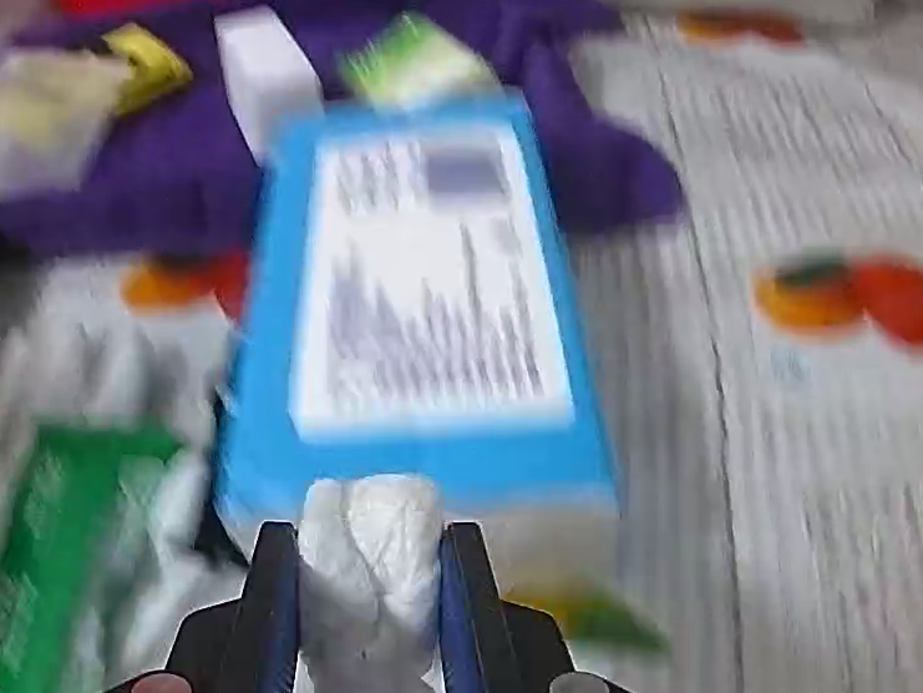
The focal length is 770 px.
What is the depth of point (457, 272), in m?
0.199
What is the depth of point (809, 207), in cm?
28.1
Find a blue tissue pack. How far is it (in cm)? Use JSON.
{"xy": [412, 327], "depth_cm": 18.9}
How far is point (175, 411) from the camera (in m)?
0.260
